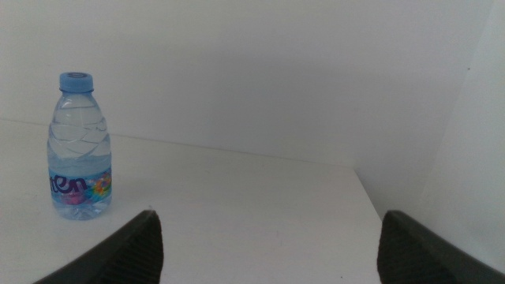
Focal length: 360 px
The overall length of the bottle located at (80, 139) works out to 165 mm.
